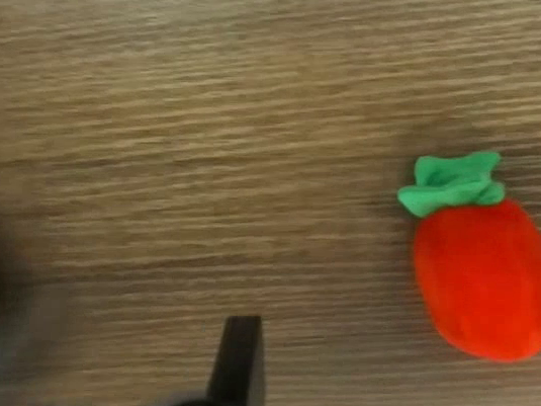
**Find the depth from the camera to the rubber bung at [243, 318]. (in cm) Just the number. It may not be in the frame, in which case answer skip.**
skip

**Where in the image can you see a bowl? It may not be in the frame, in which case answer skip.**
skip

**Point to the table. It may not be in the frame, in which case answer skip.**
[193, 98]

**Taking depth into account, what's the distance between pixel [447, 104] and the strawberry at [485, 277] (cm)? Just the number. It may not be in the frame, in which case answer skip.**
6.7

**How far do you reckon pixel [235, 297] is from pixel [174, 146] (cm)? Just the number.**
6.1

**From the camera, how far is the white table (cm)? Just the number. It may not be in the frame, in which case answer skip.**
skip

